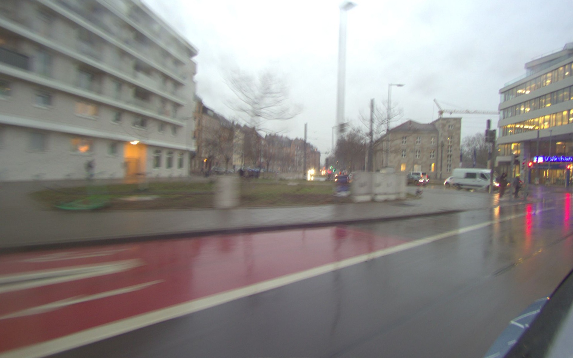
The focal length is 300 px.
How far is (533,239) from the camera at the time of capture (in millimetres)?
7075

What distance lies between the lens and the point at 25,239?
593cm

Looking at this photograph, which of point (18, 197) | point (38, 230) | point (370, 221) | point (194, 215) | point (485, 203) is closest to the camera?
point (38, 230)

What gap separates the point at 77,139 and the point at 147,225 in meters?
23.7

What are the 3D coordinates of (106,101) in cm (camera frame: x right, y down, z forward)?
(-1600, -643, 2686)

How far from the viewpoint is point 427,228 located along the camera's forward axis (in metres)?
8.42

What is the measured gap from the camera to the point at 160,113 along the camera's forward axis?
3530 centimetres

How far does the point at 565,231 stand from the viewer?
8224 millimetres

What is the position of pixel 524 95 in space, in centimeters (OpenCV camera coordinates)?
(4774, -1521, 5840)

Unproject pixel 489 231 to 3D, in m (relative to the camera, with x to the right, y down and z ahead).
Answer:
(5.64, 1.48, 8.06)

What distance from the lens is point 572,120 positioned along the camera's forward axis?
4709 centimetres

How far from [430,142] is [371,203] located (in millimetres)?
74532

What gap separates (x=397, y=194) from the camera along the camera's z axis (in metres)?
15.8

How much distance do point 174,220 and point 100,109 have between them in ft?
79.8

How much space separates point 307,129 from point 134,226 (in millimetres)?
43211

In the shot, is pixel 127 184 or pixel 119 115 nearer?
pixel 127 184

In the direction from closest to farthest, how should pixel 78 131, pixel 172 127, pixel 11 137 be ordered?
pixel 11 137 → pixel 78 131 → pixel 172 127

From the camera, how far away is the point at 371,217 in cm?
987

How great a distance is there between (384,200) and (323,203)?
13.7 ft

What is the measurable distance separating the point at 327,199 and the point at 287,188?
799cm

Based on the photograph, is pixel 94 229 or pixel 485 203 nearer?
pixel 94 229

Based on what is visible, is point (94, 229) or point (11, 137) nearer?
point (94, 229)

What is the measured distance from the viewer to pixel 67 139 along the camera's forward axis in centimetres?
2434
